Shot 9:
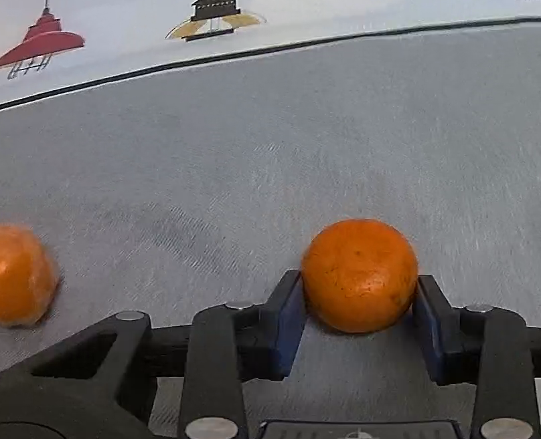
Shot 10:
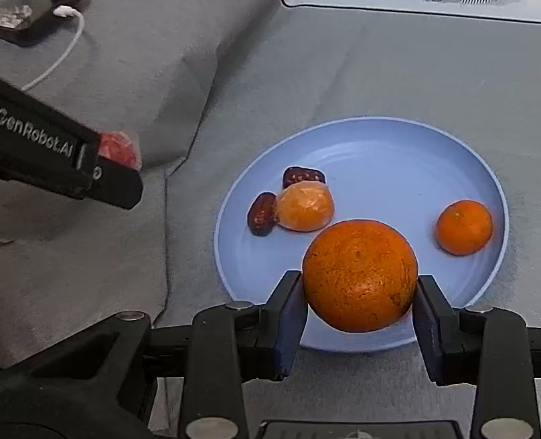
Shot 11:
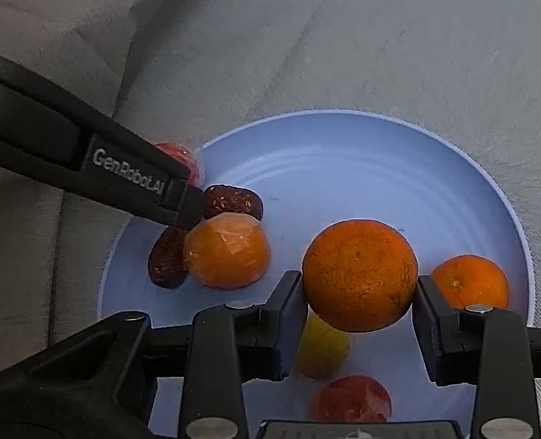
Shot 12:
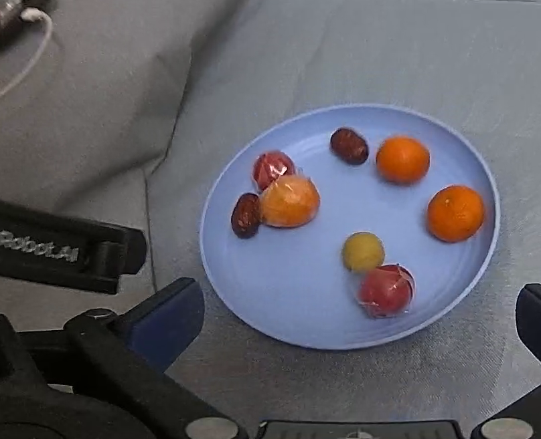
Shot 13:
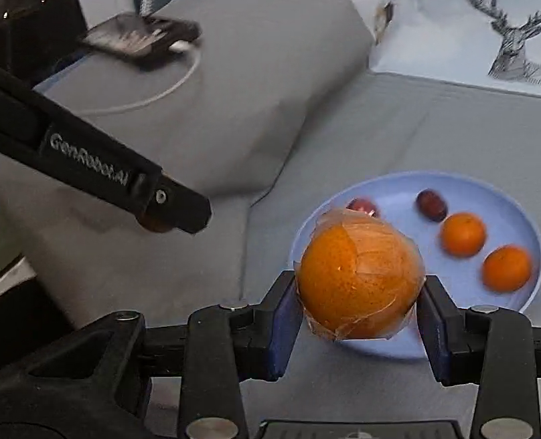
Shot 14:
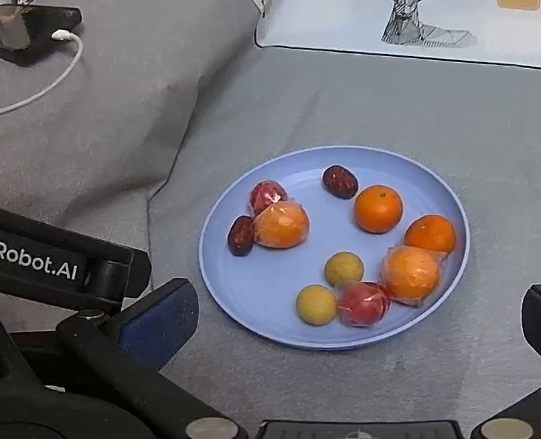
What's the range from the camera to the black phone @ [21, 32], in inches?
15.2 inches.

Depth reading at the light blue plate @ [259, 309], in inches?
13.8 inches.

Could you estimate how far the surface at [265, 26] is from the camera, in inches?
25.1 inches.

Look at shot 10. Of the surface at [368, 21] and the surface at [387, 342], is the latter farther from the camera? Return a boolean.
False

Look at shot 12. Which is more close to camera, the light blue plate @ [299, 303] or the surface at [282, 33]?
The light blue plate @ [299, 303].

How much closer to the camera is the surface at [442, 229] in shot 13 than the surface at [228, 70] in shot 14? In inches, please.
7.1 inches.

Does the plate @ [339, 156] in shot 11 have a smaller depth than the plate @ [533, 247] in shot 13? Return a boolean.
True

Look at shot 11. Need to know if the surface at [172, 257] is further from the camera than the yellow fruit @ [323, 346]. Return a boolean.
True

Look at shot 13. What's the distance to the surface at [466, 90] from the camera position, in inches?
22.7 inches.

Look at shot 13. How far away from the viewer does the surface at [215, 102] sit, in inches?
17.3 inches.

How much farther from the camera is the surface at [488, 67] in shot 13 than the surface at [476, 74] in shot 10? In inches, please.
7.0 inches.

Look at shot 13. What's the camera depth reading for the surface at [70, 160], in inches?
5.6 inches.

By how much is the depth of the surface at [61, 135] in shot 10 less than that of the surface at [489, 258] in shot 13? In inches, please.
8.0 inches.

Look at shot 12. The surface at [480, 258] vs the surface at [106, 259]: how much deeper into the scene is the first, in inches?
4.6 inches.

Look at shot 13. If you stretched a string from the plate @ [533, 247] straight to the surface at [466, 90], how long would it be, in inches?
11.9 inches.

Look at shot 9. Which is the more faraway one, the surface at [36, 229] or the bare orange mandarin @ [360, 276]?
The surface at [36, 229].

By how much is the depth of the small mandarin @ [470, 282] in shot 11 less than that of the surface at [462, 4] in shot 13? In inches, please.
18.0 inches.

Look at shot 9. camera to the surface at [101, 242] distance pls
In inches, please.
7.7 inches.

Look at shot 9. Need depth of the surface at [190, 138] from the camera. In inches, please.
9.1 inches.

